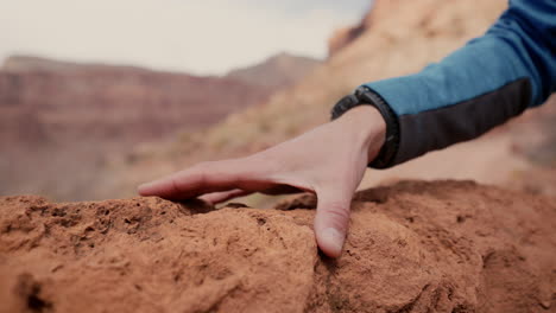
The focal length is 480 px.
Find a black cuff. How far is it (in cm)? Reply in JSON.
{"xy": [386, 115], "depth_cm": 45.4}
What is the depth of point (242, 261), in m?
0.336
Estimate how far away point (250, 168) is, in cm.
40.9
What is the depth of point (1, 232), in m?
0.323
